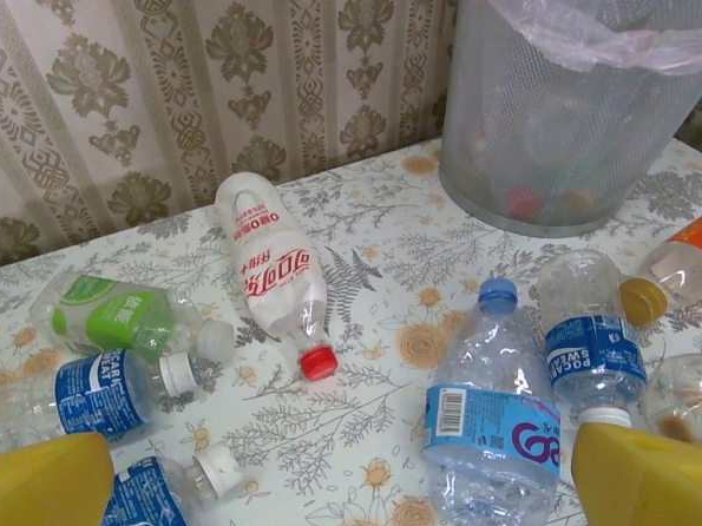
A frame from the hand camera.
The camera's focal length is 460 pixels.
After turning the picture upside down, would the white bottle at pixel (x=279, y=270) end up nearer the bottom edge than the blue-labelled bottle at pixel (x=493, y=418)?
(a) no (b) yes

b

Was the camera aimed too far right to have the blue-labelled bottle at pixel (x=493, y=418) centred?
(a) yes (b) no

b

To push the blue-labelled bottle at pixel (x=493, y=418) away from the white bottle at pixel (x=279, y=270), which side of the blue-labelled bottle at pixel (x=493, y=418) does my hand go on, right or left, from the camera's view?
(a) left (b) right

a

